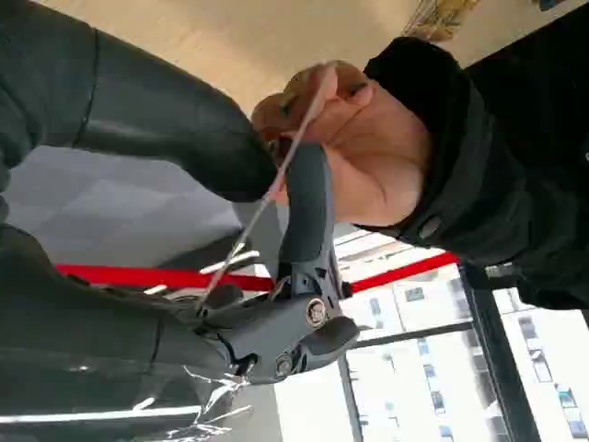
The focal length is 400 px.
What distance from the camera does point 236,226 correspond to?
10.747 feet

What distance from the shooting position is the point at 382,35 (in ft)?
1.47

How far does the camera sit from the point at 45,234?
2.58 m

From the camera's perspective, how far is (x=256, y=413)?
300.8cm

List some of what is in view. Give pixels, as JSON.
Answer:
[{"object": "thin pale card", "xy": [284, 164]}]

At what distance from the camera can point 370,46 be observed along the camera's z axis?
0.46 m
